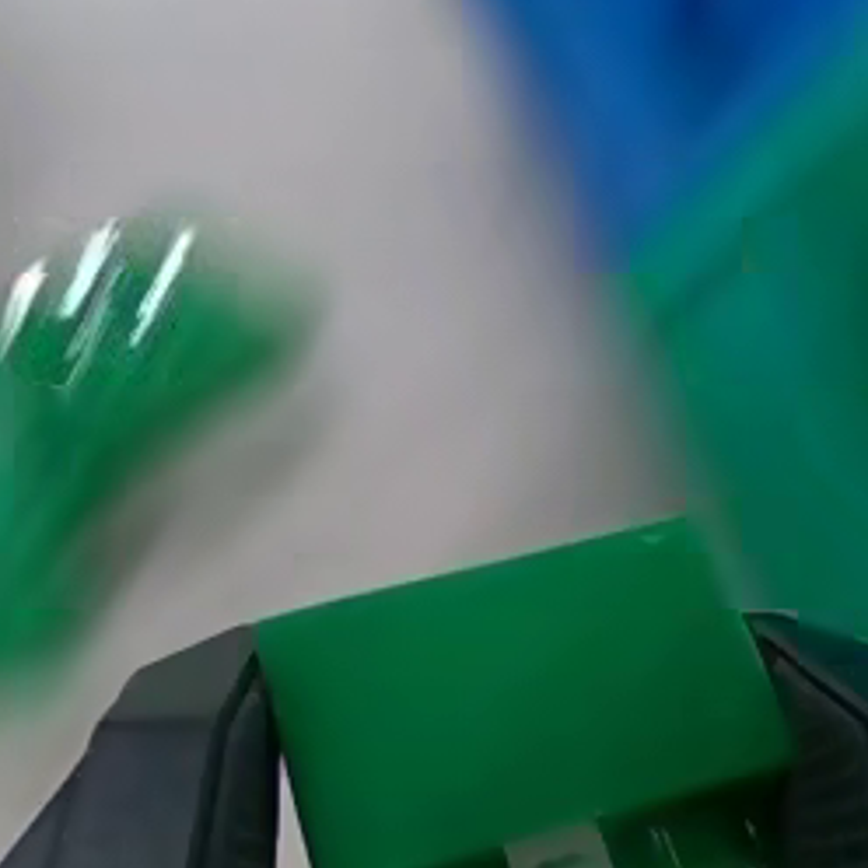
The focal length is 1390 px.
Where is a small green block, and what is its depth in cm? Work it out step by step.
Position in the image: (526, 722)
Edges: (298, 816), (772, 691)
Size in pixels = sqrt((772 - 298)^2 + (816 - 691)^2) = 490 px
Real size: about 3.1 cm
Distance = focal length * real size / size in pixels = 1390 * 3.1 / 490 = 8.8 cm
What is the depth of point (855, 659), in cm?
8.7
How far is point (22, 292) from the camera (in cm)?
28.7
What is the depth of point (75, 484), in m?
0.230
